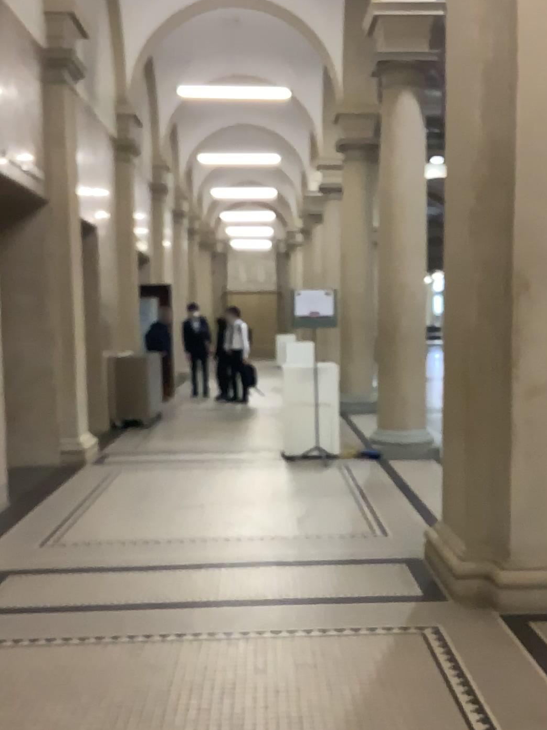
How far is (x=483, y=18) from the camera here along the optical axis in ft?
14.4

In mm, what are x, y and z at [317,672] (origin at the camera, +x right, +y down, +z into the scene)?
(191, 1322, 3594)

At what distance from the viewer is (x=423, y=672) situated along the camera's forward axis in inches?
141

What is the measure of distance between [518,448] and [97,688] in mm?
2386

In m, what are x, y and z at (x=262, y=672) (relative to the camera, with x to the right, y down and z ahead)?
(-0.05, 1.32, 3.60)

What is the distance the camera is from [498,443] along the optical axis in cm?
451

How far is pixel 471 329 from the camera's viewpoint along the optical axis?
180 inches

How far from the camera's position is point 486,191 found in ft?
14.7

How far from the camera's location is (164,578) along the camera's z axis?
483 cm

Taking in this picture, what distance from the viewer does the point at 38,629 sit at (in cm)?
413

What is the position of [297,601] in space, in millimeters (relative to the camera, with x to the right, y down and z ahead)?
(132, 1261, 4467)

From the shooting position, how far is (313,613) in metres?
4.30

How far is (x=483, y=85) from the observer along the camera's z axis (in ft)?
14.5
